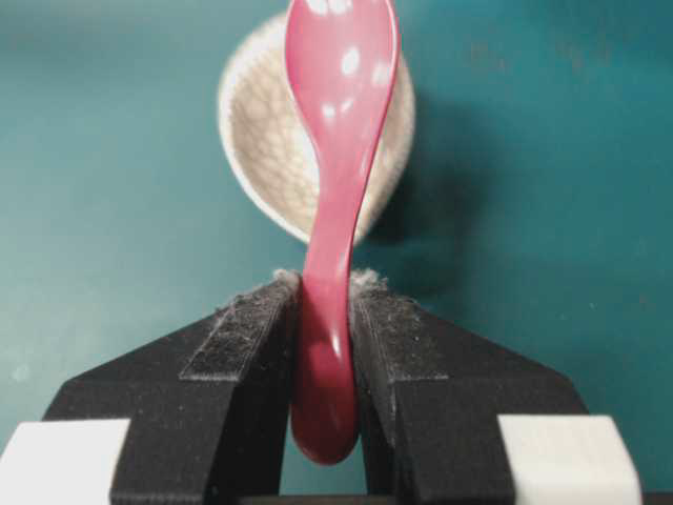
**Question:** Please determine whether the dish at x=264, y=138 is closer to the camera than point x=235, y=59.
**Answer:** yes

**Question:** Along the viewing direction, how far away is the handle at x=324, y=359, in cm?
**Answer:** 13.6 cm

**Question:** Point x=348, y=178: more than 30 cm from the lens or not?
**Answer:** no

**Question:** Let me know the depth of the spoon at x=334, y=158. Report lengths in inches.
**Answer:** 6.1 in

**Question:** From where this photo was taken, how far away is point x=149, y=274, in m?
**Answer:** 0.236 m

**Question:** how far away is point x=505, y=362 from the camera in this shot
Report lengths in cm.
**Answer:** 9.2 cm

